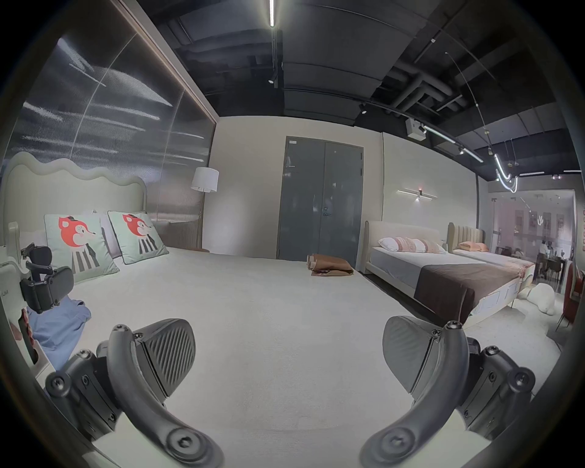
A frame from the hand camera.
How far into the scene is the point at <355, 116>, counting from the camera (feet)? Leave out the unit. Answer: 8.1
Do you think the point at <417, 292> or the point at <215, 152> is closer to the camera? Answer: point at <417, 292>
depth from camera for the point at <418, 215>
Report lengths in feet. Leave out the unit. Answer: 9.7
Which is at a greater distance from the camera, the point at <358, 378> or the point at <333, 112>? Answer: point at <333, 112>
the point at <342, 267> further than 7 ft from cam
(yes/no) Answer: no
